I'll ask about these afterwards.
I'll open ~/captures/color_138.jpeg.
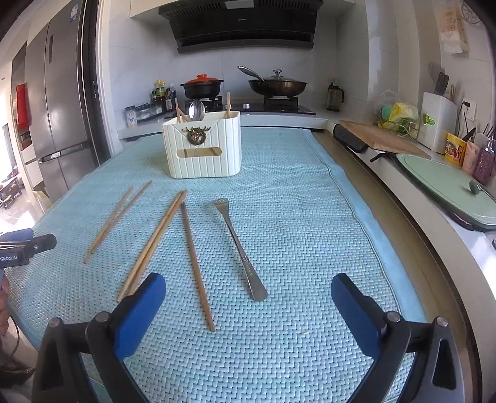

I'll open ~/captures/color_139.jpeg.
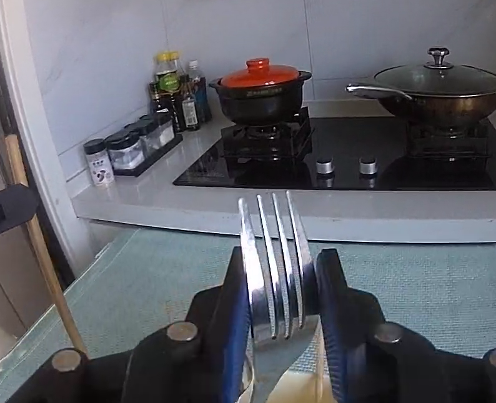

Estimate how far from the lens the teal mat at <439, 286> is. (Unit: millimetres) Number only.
518
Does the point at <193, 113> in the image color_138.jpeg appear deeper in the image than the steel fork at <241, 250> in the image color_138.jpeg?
yes
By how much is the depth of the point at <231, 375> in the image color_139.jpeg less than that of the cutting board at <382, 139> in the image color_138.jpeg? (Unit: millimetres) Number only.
379
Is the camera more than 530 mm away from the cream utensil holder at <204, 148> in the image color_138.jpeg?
no
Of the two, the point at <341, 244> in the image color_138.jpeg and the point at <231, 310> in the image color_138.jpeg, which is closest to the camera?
point at <231, 310> in the image color_138.jpeg
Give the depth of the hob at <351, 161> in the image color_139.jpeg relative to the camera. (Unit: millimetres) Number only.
804
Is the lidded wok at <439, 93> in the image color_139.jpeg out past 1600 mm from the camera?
no
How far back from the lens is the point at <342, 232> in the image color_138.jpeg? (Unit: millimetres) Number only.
267
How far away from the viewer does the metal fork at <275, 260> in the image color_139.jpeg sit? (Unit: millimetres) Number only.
125
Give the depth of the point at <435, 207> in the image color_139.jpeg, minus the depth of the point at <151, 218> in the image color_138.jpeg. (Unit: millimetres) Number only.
298
